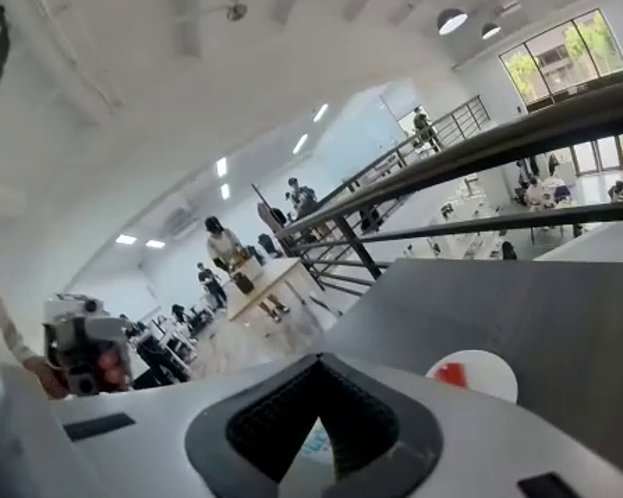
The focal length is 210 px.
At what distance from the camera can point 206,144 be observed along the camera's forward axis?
2.10 m

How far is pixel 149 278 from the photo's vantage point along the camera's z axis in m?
6.24

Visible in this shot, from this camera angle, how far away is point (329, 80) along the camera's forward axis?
253.3cm

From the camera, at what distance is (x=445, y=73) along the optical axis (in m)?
3.65

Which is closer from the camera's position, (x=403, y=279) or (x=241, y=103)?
(x=403, y=279)

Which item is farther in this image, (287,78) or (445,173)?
(287,78)

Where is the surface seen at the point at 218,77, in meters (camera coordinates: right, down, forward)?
(-1.112, -2.017, 2.008)

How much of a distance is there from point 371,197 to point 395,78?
374.9cm

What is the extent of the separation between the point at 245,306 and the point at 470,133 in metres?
5.70

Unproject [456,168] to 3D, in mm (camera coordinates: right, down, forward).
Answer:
(341, -195, 424)

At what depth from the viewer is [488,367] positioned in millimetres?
208

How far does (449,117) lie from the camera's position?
12.185 ft

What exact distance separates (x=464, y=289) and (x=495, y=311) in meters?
0.10

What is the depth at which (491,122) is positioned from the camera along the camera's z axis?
3.87 meters

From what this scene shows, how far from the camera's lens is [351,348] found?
48.9 cm

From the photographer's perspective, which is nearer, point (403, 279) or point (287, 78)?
point (403, 279)

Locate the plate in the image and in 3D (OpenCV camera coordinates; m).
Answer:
(488, 384), at (0.226, 0.173, 0.191)

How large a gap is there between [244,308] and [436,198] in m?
3.19
